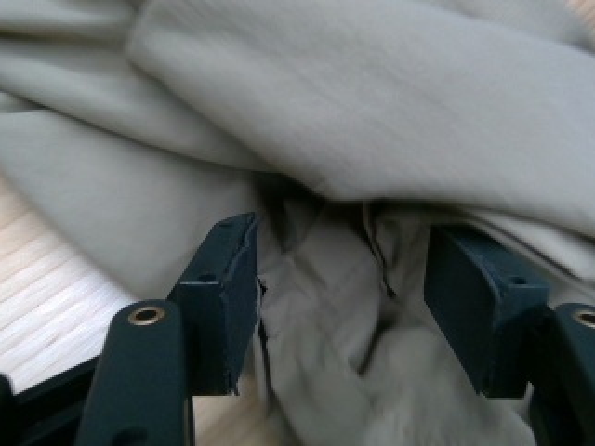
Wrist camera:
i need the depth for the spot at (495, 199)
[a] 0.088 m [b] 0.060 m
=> a
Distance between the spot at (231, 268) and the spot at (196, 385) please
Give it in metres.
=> 0.023 m.
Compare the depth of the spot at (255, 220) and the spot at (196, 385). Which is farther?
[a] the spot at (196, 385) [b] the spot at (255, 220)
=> b
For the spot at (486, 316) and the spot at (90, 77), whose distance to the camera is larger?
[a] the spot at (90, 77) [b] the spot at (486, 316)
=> a
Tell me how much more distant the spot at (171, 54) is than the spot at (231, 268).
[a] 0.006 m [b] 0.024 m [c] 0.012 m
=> b
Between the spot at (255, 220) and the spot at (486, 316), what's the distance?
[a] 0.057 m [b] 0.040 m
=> a
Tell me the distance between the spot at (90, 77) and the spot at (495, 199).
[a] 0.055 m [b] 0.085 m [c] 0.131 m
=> c
